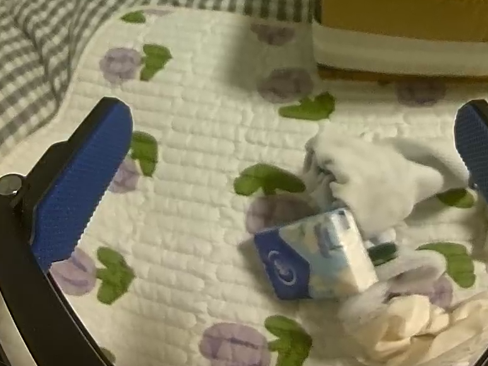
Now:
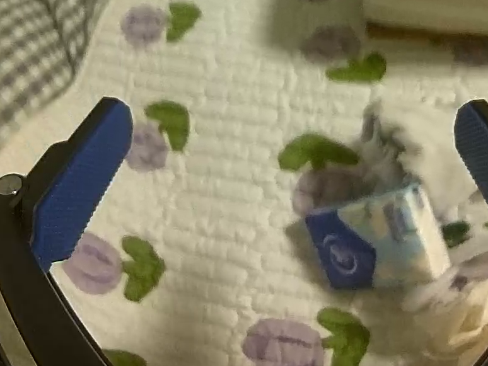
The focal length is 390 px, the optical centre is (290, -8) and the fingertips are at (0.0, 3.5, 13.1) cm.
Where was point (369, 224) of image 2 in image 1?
[303, 241]
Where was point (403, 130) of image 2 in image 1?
[334, 163]
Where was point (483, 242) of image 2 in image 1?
[407, 262]
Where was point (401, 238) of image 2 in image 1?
[328, 254]
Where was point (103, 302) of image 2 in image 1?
[78, 303]
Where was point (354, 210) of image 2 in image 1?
[291, 229]
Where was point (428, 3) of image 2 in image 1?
[371, 48]
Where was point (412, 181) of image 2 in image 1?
[339, 206]
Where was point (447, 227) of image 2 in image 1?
[375, 247]
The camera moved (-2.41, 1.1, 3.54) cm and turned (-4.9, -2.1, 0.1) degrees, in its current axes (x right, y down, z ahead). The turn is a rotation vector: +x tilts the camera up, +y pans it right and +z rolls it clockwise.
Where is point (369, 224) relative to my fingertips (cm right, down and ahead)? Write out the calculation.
Same point in image 1: (303, 241)
Lens distortion: too large to triangulate
Depth ≈ 16.4 cm
Right of the camera ≈ 3.9 cm
Down from the camera ≈ 11.4 cm
Offset = (right, down, depth) - fingertips = (3.9, 11.4, 16.4) - (0.0, 3.5, 13.1) = (3.9, 7.9, 3.3) cm
Is that point where the fingertips would close? no
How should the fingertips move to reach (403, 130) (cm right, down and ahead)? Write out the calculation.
Same point in image 1: (334, 163)
Lens distortion: too large to triangulate
Depth ≈ 18.6 cm
Right of the camera ≈ 5.8 cm
Down from the camera ≈ 7.1 cm
Offset = (right, down, depth) - fingertips = (5.8, 7.1, 18.6) - (0.0, 3.5, 13.1) = (5.8, 3.6, 5.5) cm
Is that point where the fingertips would close? no
